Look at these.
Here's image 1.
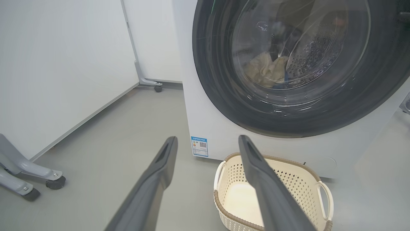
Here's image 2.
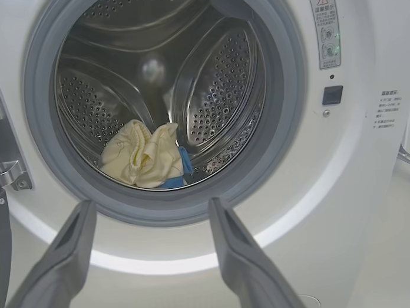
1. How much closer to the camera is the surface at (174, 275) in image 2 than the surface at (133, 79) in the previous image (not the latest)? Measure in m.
0.699 m
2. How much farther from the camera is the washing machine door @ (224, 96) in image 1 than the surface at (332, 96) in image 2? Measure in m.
0.085 m
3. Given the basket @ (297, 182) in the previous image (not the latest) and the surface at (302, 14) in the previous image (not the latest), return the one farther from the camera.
the basket @ (297, 182) in the previous image (not the latest)
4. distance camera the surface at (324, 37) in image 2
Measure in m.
0.342 m
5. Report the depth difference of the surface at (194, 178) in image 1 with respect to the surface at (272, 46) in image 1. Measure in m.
0.167 m
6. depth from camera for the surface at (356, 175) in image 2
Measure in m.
0.400 m
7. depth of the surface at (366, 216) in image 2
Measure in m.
0.432 m
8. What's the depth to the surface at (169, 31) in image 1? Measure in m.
0.924 m
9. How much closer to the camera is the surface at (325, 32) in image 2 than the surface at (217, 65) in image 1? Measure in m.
0.084 m
